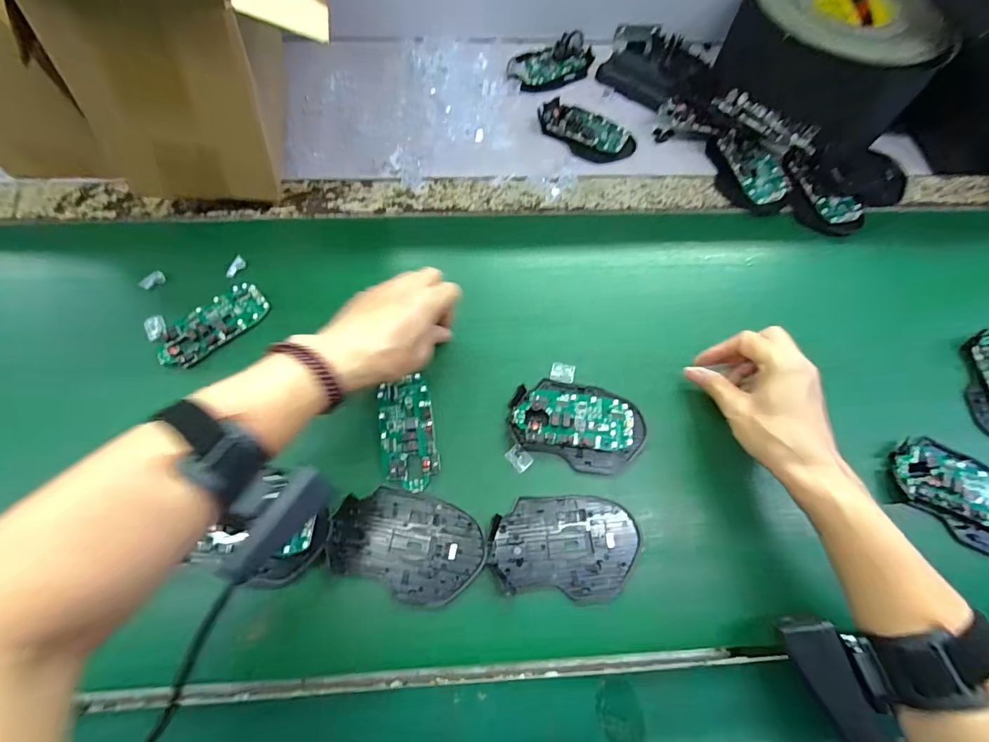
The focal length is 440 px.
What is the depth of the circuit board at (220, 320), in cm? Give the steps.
Opposite edges: (158, 361), (263, 293)
Real size ≈ 11.4 cm
Size in pixels = √((263 − 158)² + (361 − 293)²) = 125 px
Depth = focal length × real size / size in pixels = 440 × 11.4 / 125 = 40.1 cm
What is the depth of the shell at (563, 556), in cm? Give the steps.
Opposite edges: (487, 549), (639, 549)
Real size ≈ 11.7 cm
Size in pixels = 639 − 487 = 152 px
Depth = focal length × real size / size in pixels = 440 × 11.7 / 152 = 33.9 cm
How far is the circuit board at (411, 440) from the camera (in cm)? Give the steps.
Opposite edges: (398, 380), (415, 492)
Real size ≈ 9.3 cm
Size in pixels = √((415 − 398)² + (492 − 380)²) = 113 px
Depth = focal length × real size / size in pixels = 440 × 9.3 / 113 = 36.2 cm
